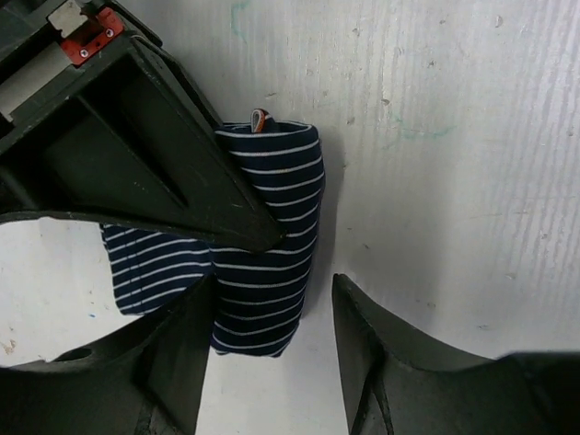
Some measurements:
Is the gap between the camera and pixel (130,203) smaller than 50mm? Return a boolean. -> False
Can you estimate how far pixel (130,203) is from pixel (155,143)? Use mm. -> 24mm.
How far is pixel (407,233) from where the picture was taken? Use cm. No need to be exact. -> 15cm.
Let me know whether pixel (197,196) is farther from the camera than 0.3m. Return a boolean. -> False
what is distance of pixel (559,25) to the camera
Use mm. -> 112mm.
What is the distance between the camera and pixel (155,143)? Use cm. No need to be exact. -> 12cm.
